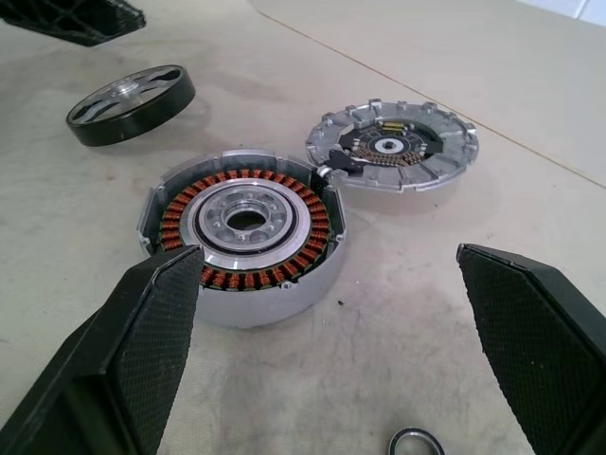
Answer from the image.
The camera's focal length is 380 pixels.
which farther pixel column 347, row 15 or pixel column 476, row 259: pixel column 347, row 15
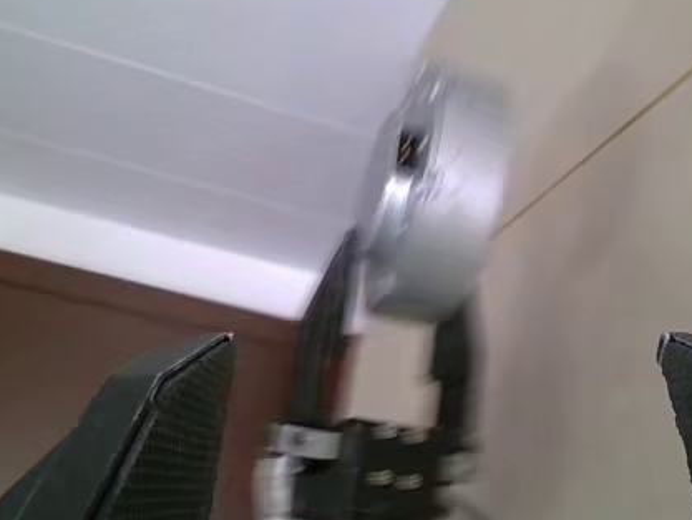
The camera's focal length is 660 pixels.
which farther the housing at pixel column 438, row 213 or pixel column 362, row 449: pixel column 362, row 449
